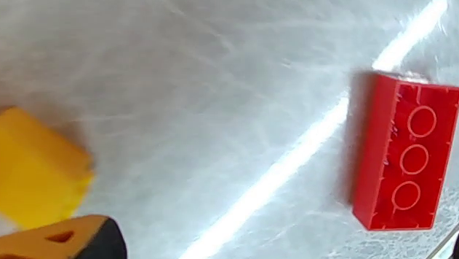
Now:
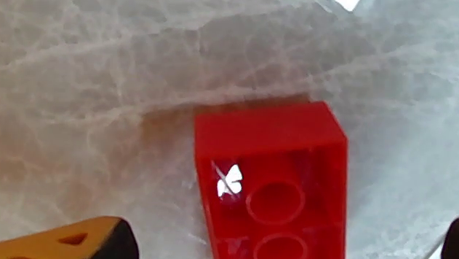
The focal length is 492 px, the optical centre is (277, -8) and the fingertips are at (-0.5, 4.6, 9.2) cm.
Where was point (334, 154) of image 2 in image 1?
[456, 97]
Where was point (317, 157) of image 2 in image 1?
[448, 96]
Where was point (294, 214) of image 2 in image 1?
[429, 131]
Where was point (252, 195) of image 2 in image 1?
[412, 114]
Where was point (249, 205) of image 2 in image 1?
[409, 121]
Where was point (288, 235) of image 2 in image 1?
[421, 146]
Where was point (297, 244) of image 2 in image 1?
[424, 154]
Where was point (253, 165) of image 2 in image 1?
[416, 96]
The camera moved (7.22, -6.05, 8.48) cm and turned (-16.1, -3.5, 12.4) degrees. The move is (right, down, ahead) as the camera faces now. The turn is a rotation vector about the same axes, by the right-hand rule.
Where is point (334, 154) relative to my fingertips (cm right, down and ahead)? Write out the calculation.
Match in image 1: (456, 97)
Lens distortion: small
With the camera's turn undone = (456, 97) rotated by (16.1, 3.5, -12.4) degrees = (493, -86)
Parallax in y = -86 - 154 = -240 px
Pixels from centre = -86 - (-8) = -78 px
Depth = (focal length * move down - pixels from centre * move ahead) / parallax = (492 * (-6.05) - (-78) * 8.48) / (-240) = (-2976.6 - (-661.44)) / (-240) = -2315.16 / (-240) = 9.6 cm
Right of the camera = (x - centre x) * depth / focal length = (334 - 277) * 9.6 / 492 = 1.1 cm
Down from the camera = (y - centre y) * depth / focal length = (154 - (-8)) * 9.6 / 492 = 3.2 cm
Offset = (right, down, depth) - fingertips = (1.1, 3.2, 9.6) - (-0.5, 4.6, 9.2) = (1.6, -1.4, 0.4) cm
Between the fingers? maybe
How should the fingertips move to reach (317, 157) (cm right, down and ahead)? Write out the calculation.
Match in image 1: (448, 96)
Lens distortion: small
With the camera's turn undone = (448, 96) rotated by (16.1, 3.5, -12.4) degrees = (484, -85)
Parallax in y = -85 - 157 = -242 px
Pixels from centre = -85 - (-8) = -77 px
Depth = (focal length * move down - pixels from centre * move ahead) / parallax = (492 * (-6.05) - (-77) * 8.48) / (-242) = (-2976.6 - (-652.96)) / (-242) = -2323.64 / (-242) = 9.6 cm
Right of the camera ~ 0.8 cm
Down from the camera ~ 3.4 cm
Offset = (right, down, depth) - fingertips = (0.8, 3.4, 9.6) - (-0.5, 4.6, 9.2) = (1.3, -1.2, 0.4) cm
Between the fingers? maybe
